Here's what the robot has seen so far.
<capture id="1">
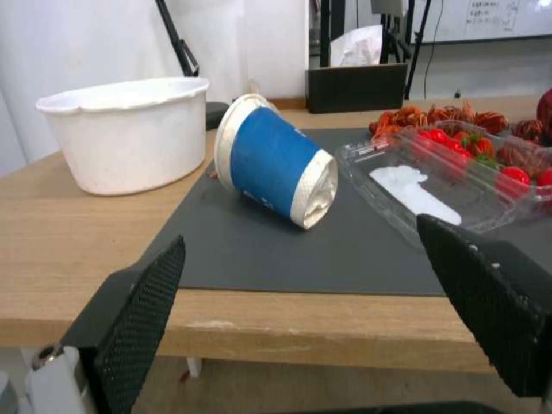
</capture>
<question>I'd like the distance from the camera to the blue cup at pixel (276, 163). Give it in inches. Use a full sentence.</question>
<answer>The blue cup at pixel (276, 163) has a depth from the camera of 10.5 inches.</answer>
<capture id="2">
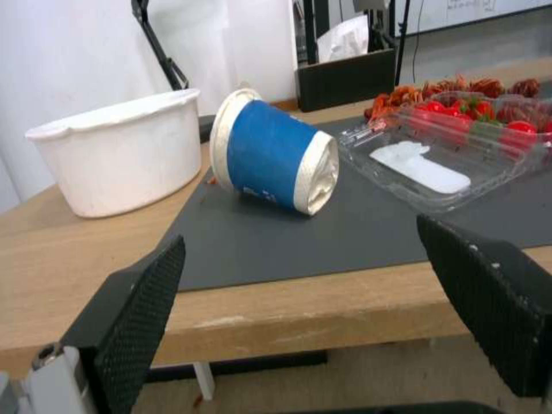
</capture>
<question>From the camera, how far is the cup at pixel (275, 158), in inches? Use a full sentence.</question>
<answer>The cup at pixel (275, 158) has a depth from the camera of 10.1 inches.</answer>
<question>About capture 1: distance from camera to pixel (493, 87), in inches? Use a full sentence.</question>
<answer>Pixel (493, 87) appears at a camera distance of 96.0 inches.</answer>
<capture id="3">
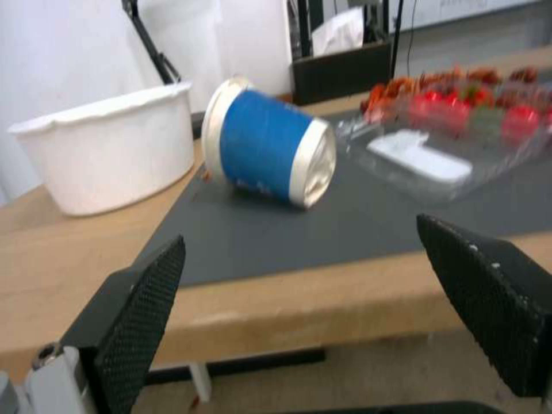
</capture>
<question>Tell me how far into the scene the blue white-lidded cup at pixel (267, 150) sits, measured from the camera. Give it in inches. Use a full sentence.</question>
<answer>The z-distance from the camera to the blue white-lidded cup at pixel (267, 150) is 9.7 inches.</answer>
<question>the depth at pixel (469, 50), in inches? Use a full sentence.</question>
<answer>The distance from the camera to pixel (469, 50) is 95.1 inches.</answer>
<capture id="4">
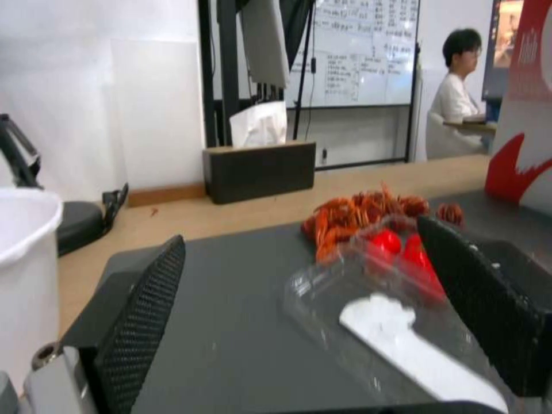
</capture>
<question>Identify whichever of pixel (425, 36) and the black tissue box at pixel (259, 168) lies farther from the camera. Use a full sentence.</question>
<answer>Between pixel (425, 36) and the black tissue box at pixel (259, 168), the object deeper in the scene is pixel (425, 36).</answer>
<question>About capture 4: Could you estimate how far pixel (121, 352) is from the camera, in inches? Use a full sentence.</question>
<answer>The z-distance from the camera to pixel (121, 352) is 3.0 inches.</answer>
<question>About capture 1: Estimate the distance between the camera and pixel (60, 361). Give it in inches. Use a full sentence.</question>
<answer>Relative to the camera, pixel (60, 361) sits at a depth of 2.4 inches.</answer>
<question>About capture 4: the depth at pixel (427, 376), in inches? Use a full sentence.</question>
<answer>The camera is separated from pixel (427, 376) by 8.0 inches.</answer>
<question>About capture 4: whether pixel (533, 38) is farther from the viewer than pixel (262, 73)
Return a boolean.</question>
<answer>False</answer>
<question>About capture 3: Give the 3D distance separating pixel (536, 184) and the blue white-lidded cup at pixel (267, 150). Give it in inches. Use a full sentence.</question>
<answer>A straight line from pixel (536, 184) to the blue white-lidded cup at pixel (267, 150) would be 8.4 inches long.</answer>
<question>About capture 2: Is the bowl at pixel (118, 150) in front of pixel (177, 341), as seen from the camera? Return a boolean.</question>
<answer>False</answer>
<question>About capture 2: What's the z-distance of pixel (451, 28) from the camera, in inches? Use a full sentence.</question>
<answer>Pixel (451, 28) sits 87.1 inches from the camera.</answer>
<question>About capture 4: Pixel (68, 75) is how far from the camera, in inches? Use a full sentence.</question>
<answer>The camera depth at pixel (68, 75) is 19.9 inches.</answer>
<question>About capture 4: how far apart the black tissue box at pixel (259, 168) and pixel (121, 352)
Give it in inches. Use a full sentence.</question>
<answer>Measured in 3D, the distance from the black tissue box at pixel (259, 168) to pixel (121, 352) is 19.2 inches.</answer>
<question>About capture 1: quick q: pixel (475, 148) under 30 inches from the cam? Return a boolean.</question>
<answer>True</answer>
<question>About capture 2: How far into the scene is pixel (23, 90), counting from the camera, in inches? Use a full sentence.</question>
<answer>Pixel (23, 90) appears at a camera distance of 30.2 inches.</answer>
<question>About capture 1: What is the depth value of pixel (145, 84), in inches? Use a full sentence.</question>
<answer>The z-distance from the camera to pixel (145, 84) is 19.7 inches.</answer>
